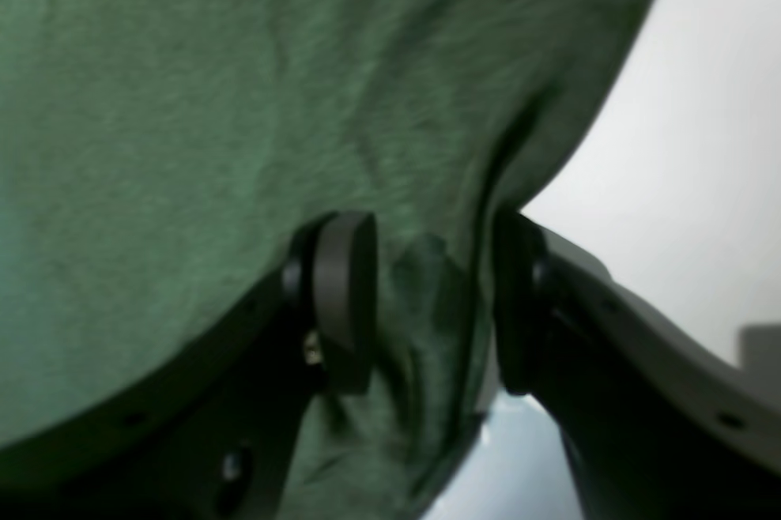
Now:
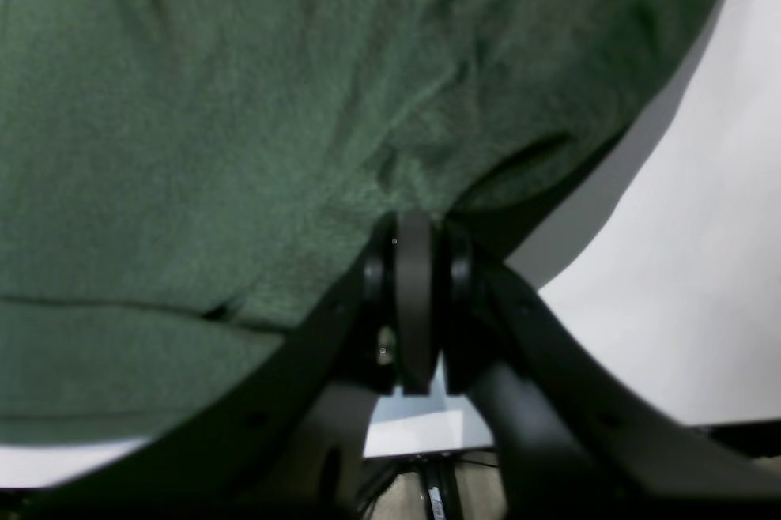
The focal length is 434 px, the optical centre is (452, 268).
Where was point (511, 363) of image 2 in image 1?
on the gripper
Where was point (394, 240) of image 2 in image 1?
on the gripper
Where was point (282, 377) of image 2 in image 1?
on the gripper
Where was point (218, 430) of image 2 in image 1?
on the gripper
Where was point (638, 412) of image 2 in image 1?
on the gripper
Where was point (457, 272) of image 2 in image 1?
on the gripper
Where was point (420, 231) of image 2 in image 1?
on the gripper
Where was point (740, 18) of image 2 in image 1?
out of view
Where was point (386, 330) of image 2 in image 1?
on the gripper
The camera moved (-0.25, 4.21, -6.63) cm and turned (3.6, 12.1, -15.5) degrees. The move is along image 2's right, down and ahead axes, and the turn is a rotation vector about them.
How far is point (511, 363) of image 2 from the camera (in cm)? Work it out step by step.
Same point in image 1: it moves with the camera, so can't triangulate
Estimated depth ≈ 7.5 cm
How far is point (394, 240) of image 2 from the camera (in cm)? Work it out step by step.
Same point in image 1: it moves with the camera, so can't triangulate
Estimated depth ≈ 9.9 cm
